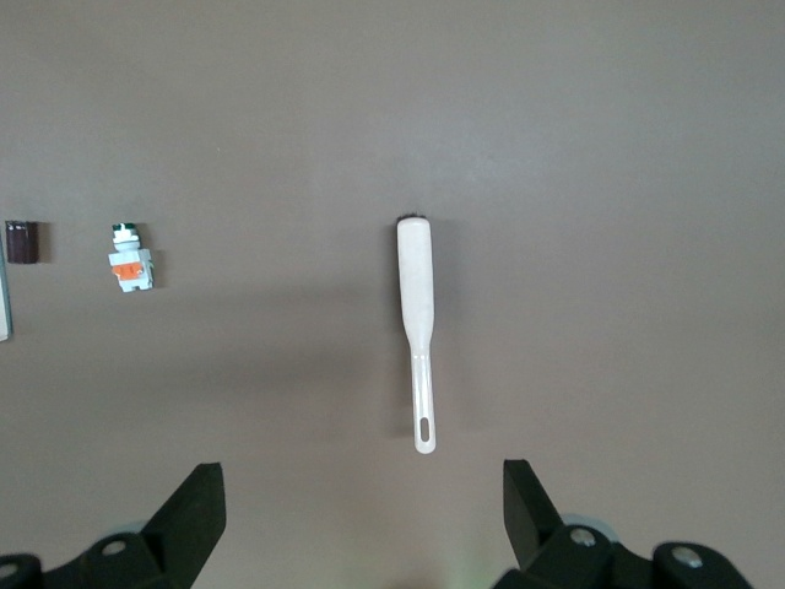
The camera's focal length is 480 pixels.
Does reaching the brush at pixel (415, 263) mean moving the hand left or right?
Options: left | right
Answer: right
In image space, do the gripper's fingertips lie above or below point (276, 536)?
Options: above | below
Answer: above
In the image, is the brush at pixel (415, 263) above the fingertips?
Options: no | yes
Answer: yes
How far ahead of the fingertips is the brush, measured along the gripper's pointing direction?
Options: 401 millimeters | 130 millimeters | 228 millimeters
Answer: 401 millimeters
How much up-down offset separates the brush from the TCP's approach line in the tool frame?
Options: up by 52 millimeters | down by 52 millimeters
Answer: up by 52 millimeters
